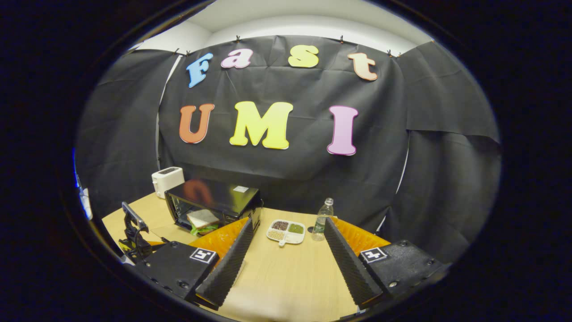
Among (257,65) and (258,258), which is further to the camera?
(257,65)

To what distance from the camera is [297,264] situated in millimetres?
358

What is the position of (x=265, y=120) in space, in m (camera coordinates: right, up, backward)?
(-0.113, 0.263, -0.729)

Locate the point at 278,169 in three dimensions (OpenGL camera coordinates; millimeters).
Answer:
(-44, -35, -772)

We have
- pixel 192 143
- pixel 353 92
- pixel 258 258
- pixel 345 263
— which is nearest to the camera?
pixel 345 263

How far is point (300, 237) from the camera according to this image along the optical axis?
50.3 centimetres

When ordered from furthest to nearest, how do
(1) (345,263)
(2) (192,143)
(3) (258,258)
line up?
(2) (192,143) → (3) (258,258) → (1) (345,263)

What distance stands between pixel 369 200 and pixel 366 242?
0.801 meters

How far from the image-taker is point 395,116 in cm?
60.4

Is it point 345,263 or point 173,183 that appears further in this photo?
point 173,183

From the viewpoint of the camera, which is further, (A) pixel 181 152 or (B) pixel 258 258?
(A) pixel 181 152

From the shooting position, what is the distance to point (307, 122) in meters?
0.705

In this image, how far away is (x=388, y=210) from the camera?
0.715 metres

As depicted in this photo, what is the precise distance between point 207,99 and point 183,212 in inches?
30.20

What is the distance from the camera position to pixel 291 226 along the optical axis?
1.875ft

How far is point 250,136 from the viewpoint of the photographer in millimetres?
756

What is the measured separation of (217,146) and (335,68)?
34.65 inches

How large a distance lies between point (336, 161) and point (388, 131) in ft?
1.217

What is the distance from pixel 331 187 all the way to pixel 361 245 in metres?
0.703

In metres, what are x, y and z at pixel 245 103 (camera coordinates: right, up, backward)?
(-0.232, 0.389, -0.719)

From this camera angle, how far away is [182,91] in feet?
2.374

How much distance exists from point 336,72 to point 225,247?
0.900 metres

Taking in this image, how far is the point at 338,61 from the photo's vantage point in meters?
0.595
